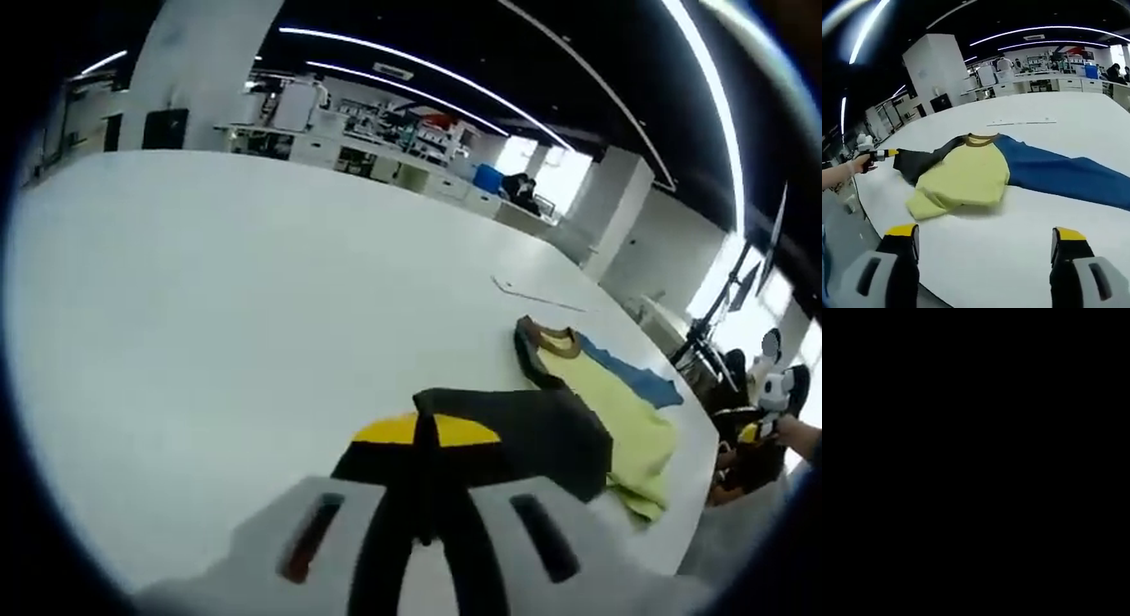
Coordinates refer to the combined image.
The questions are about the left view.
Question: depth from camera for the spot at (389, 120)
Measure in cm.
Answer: 506.4 centimetres

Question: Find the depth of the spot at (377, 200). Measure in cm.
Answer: 66.3 centimetres

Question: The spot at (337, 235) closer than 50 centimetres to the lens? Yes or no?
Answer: yes

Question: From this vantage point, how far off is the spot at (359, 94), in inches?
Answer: 195.5 inches

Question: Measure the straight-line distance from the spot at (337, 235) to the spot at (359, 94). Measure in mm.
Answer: 6817 millimetres

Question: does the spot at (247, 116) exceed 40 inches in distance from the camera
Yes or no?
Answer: yes

